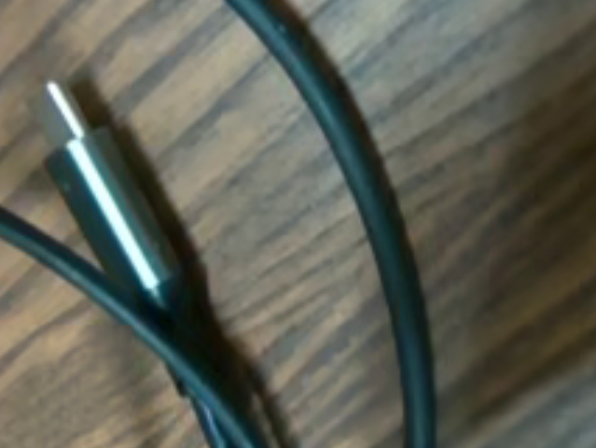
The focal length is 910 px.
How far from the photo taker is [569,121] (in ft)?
0.32

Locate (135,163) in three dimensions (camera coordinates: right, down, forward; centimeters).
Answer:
(-2.0, -0.8, 12.0)

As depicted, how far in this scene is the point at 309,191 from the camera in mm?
112

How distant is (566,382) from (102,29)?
0.07 metres

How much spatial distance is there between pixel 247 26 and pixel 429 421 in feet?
0.17

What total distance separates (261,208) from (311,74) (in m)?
0.02

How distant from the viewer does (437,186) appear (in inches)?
4.15

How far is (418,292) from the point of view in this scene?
110 mm

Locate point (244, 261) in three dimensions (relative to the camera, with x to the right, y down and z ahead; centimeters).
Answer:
(-0.6, 0.5, 11.8)

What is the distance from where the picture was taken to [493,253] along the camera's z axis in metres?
0.10

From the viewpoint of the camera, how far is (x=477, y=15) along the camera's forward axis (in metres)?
0.10

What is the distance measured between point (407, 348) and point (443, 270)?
0.036 feet

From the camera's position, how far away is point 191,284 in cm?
12.3

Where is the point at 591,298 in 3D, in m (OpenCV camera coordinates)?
(0.034, 0.009, 0.102)

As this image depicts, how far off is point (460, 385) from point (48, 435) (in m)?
0.07

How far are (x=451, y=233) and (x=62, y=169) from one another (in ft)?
0.16

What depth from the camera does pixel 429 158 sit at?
0.10 meters

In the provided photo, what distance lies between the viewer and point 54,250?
0.12m
